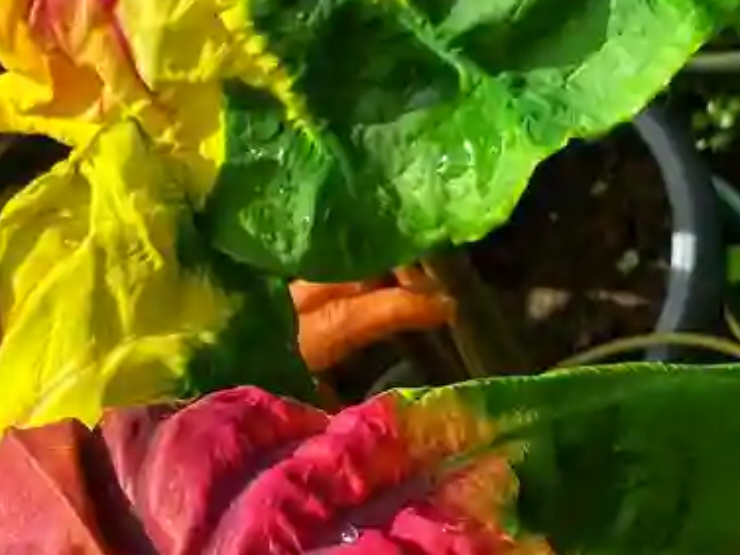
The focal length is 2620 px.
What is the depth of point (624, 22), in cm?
74.6
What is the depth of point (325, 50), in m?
0.789
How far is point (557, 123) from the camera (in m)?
0.755
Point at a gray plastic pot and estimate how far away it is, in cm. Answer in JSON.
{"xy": [685, 233], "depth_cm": 106.7}
